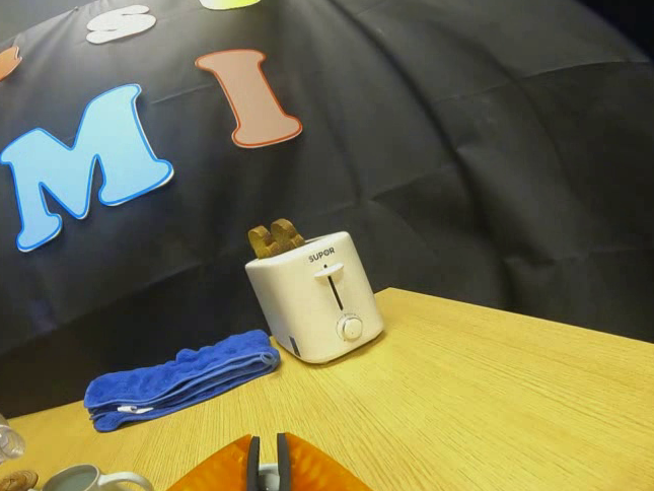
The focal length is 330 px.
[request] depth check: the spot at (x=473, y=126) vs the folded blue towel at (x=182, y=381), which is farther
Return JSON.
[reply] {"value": "spot at (x=473, y=126)"}
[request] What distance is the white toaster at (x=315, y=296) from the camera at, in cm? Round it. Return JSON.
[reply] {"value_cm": 38}
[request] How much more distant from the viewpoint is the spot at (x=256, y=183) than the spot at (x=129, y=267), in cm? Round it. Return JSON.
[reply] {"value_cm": 11}
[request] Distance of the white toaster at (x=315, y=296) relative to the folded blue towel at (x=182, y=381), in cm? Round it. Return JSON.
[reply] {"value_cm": 24}
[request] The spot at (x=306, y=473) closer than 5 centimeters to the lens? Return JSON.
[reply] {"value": false}
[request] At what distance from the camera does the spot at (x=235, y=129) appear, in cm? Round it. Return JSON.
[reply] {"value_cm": 65}
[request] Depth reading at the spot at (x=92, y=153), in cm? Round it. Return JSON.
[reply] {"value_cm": 52}
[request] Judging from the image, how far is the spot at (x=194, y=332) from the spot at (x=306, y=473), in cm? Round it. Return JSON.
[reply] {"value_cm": 55}
